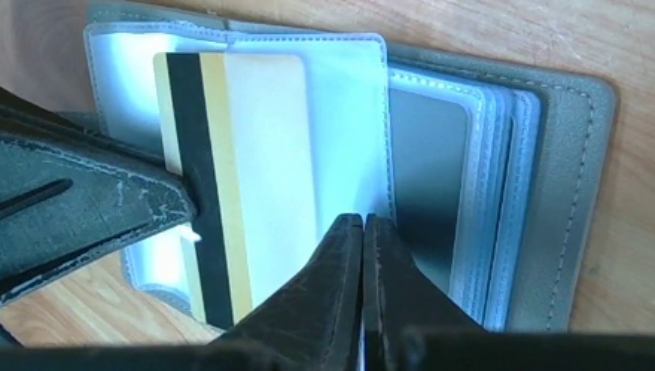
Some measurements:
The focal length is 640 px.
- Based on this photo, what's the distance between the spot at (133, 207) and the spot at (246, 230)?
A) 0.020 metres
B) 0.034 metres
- B
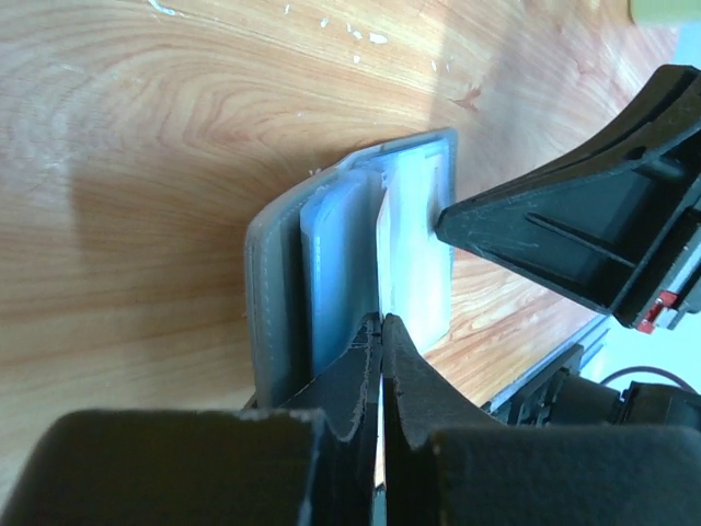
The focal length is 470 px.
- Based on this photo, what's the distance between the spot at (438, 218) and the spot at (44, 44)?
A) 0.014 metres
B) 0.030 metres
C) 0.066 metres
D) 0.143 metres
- D
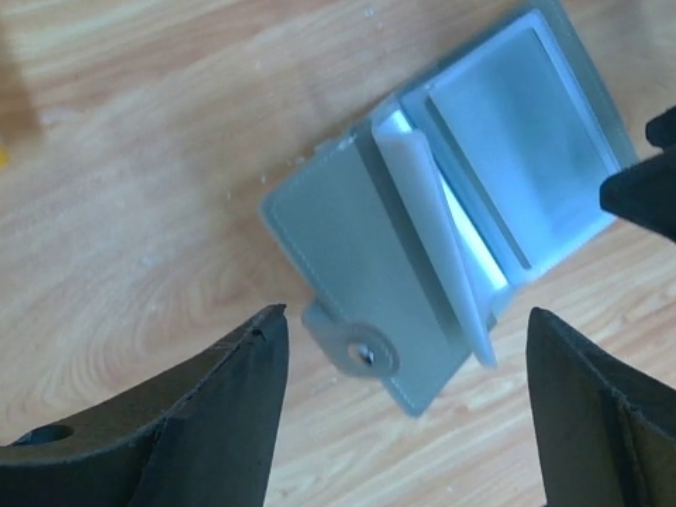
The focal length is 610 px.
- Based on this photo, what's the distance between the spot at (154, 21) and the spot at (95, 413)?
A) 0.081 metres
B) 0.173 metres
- B
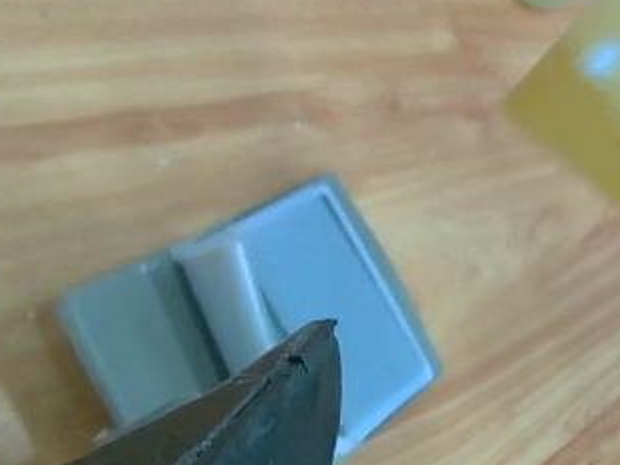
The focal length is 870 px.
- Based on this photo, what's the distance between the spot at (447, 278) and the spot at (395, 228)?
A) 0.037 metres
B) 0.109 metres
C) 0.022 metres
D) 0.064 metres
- A
